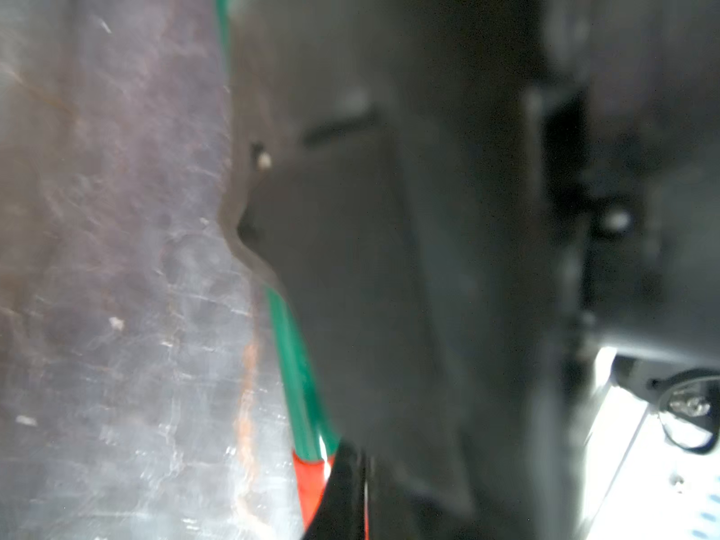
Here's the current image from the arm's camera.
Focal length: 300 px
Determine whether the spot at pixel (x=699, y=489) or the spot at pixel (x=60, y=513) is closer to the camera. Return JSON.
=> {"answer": "spot at pixel (x=60, y=513)"}
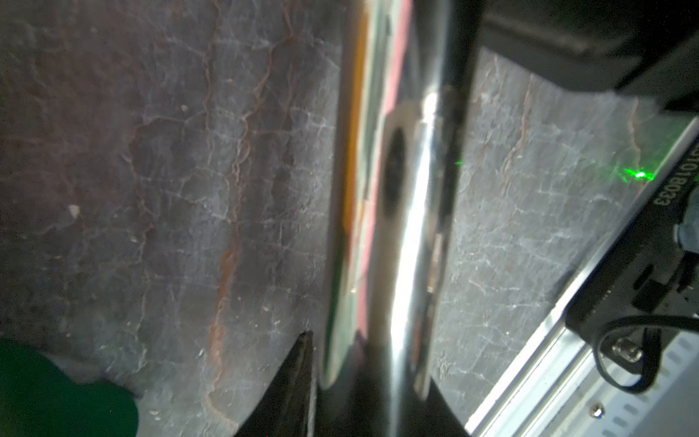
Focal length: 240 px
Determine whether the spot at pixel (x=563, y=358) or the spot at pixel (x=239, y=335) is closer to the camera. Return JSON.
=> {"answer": "spot at pixel (x=239, y=335)"}
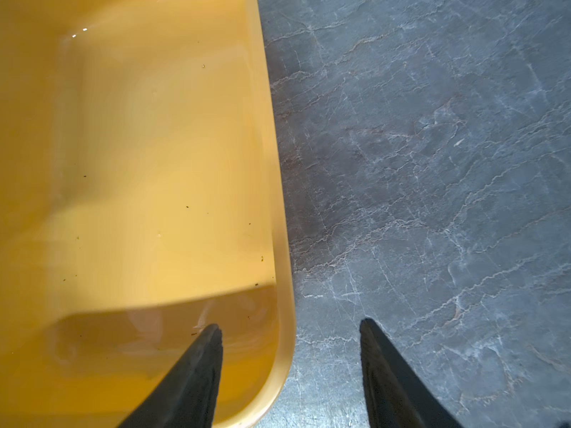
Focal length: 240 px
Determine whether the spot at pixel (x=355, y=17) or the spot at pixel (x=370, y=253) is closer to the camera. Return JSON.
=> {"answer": "spot at pixel (x=370, y=253)"}
